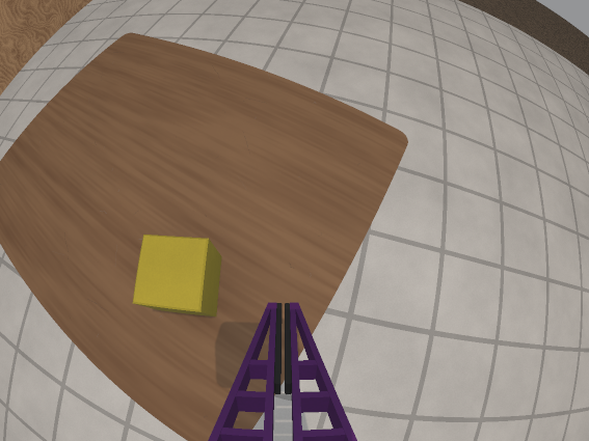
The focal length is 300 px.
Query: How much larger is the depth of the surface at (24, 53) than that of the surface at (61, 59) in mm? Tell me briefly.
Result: Close to 52 millimetres.
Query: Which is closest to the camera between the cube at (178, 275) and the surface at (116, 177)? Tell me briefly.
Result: Closer: the cube at (178, 275)
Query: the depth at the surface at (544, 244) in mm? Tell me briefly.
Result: I'd estimate 192 millimetres.
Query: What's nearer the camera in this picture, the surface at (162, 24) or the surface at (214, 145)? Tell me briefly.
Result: Should be the surface at (214, 145).
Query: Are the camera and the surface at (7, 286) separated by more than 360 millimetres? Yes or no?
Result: No
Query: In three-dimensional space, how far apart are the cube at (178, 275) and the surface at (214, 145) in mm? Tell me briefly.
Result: Roughly 111 millimetres.
